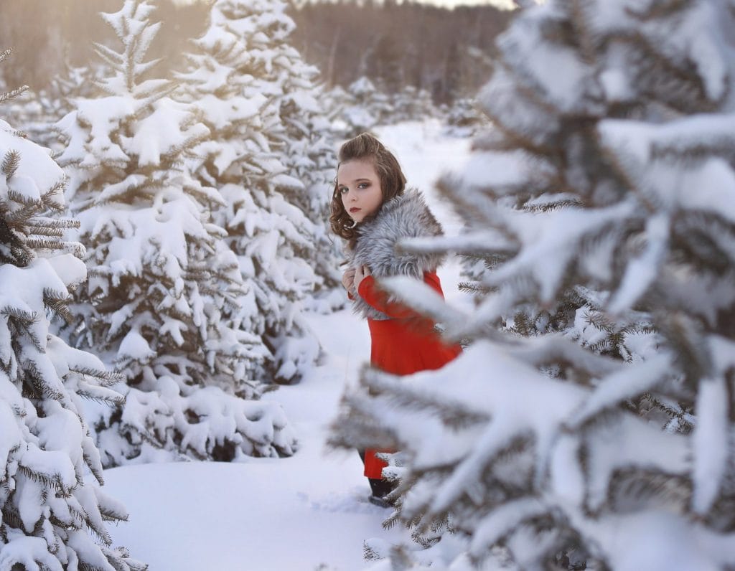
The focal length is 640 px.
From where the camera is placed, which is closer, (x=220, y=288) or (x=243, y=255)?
(x=220, y=288)

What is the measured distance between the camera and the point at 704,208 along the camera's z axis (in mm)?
879

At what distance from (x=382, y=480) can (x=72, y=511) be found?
68.2 inches

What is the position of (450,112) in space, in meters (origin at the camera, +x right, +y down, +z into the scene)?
(5.88, -12.29, 45.56)

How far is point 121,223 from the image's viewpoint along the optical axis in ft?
15.4

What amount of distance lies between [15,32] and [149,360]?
25.0 meters

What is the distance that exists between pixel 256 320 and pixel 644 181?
729cm

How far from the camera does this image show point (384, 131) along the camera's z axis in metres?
35.7

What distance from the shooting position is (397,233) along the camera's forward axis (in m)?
3.21

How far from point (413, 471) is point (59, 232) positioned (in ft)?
7.56

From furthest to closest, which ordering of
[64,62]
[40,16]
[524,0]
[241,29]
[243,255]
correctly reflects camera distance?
[40,16] → [64,62] → [241,29] → [243,255] → [524,0]

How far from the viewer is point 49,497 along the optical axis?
8.46 ft

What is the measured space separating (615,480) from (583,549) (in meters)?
0.20

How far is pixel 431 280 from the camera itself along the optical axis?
134 inches

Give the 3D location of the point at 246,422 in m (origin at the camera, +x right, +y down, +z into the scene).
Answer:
(-0.96, 1.09, 5.10)

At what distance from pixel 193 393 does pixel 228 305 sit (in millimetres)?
891

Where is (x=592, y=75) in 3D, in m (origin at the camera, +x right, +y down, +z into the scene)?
(0.35, -0.33, 1.00)

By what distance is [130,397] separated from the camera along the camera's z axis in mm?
4621

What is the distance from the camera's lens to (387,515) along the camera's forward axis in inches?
146

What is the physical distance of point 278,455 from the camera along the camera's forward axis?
5312 millimetres

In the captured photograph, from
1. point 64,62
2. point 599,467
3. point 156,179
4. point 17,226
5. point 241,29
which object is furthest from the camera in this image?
point 64,62

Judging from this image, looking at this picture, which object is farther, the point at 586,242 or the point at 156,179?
the point at 156,179

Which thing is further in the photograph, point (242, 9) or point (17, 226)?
point (242, 9)
